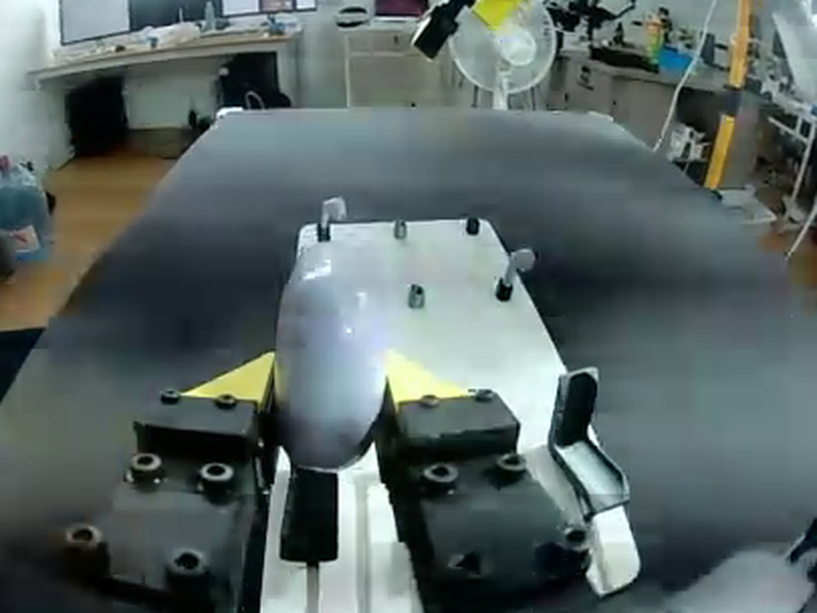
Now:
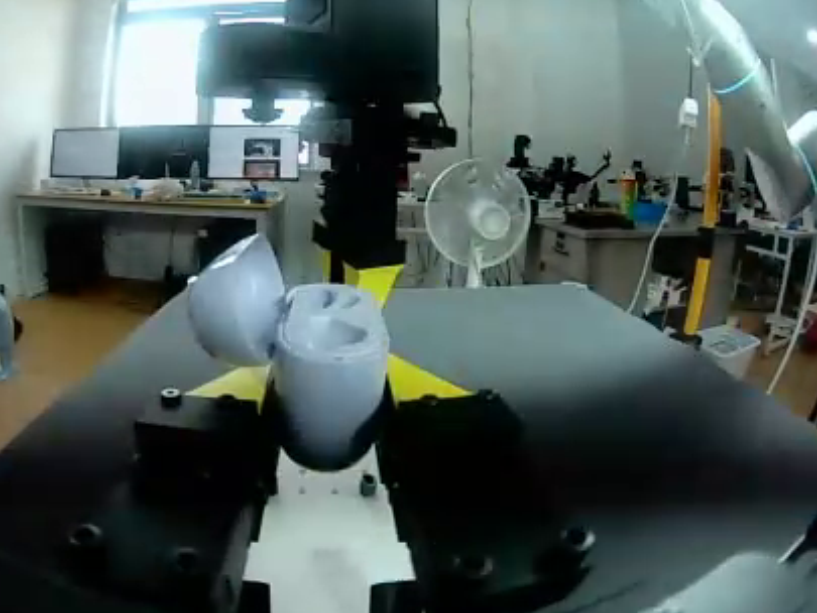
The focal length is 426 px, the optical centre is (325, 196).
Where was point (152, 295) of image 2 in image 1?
[177, 139]
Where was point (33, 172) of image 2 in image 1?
[43, 45]
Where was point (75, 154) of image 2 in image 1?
[84, 18]
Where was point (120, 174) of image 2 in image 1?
[133, 27]
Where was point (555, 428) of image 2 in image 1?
[587, 251]
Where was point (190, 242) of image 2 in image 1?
[212, 83]
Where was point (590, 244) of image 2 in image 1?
[614, 82]
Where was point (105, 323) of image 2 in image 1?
[134, 176]
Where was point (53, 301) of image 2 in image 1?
[81, 166]
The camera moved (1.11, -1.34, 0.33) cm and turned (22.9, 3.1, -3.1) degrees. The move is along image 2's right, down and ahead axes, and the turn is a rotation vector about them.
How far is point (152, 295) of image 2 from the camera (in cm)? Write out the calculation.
In image 1: (177, 139)
Lens distortion: too large to triangulate
Depth by eye ≈ 262.1 cm
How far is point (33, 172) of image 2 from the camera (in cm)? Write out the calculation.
In image 1: (43, 45)
Lens distortion: too large to triangulate
Depth by eye ≈ 237.8 cm
